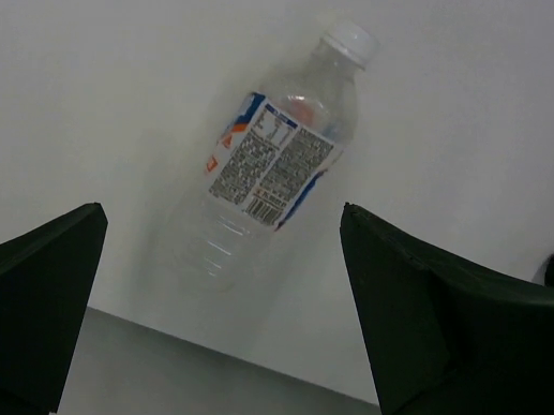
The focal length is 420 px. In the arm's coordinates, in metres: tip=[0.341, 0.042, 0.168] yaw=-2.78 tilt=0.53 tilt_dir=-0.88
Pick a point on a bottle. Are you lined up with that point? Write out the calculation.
Bottle: at (292, 128)
Going straight down, the gripper lands at: (256, 133)
Error right in the picture ≈ 0.019 m
Error up in the picture ≈ 0.003 m
Picture right, in the arm's axes = (cos(yaw), sin(yaw)) = (cos(-2.78), sin(-2.78)) = (-0.935, -0.354)
Picture up, in the arm's axes = (-sin(yaw), cos(yaw)) = (0.354, -0.935)
Move = error right × picture right + error up × picture up = 0.019 × (-0.935, -0.354) + 0.003 × (0.354, -0.935) = (-0.017, -0.010) m
Target = tip + move = (0.341, 0.042) + (-0.017, -0.010) = (0.324, 0.032) m
Distance to move = √((-0.017)² + (-0.010)²) = 0.01972 m
Lined up (within 0.02 m)? 0.01972 < 0.02, so yes
